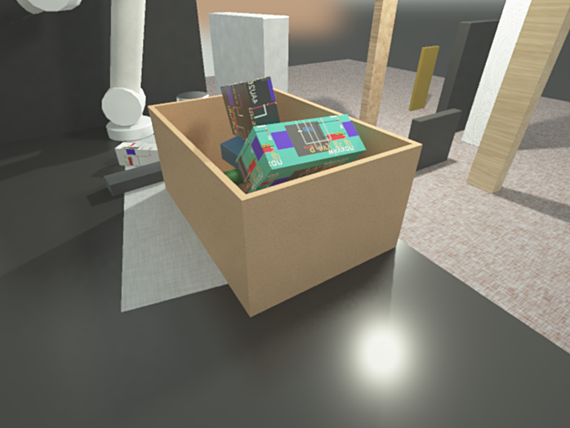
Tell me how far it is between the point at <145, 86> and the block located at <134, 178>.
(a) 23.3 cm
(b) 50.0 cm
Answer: (b)
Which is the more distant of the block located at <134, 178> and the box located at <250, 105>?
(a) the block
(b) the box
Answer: (a)
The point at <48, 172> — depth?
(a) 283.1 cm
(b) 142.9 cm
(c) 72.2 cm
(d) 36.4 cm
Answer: (c)
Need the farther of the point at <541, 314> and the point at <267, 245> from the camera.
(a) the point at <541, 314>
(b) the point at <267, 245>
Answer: (a)
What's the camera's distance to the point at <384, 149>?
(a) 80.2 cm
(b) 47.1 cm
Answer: (b)
